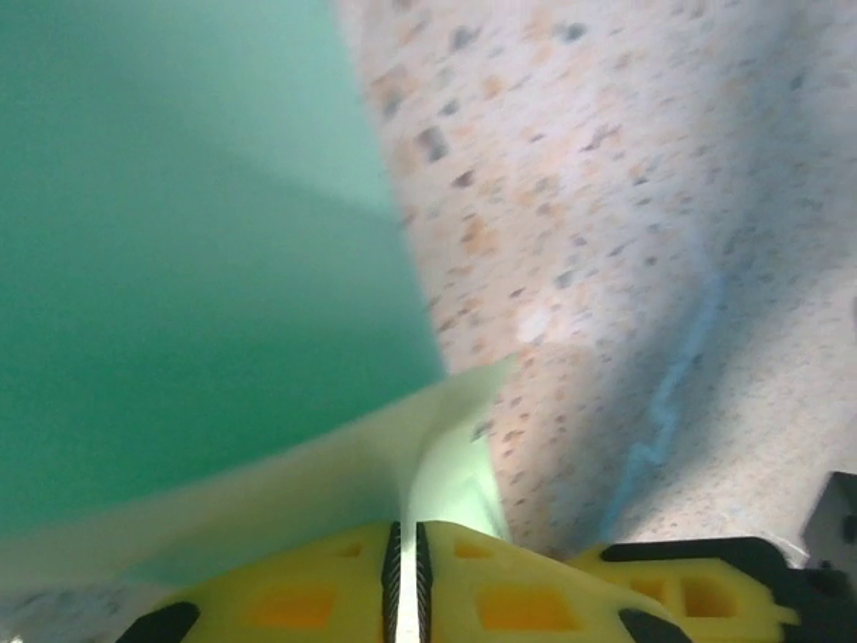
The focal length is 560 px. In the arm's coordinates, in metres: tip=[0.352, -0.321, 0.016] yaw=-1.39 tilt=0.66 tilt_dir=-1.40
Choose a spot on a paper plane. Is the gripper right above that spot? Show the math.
Paper plane: at (157, 214)
Where the gripper would land: (394, 530)
Offset right in the image ≈ -0.028 m
Offset up in the image ≈ 0.060 m
Image right, in the arm's axes = (cos(yaw), sin(yaw)) = (cos(-1.39), sin(-1.39)) = (0.180, -0.984)
Image up, in the arm's axes = (-sin(yaw), cos(yaw)) = (0.984, 0.180)
Move = offset right × image right + offset up × image up = -0.028 × (0.180, -0.984) + 0.060 × (0.984, 0.180) = (0.054, 0.038) m
New position = tip + move = (0.352, -0.321) + (0.054, 0.038) = (0.406, -0.283) m
Distance to move = √(0.054² + 0.038²) = 0.066 m
Lined up (within 0.02 m)? 0.066 ≥ 0.02, so no
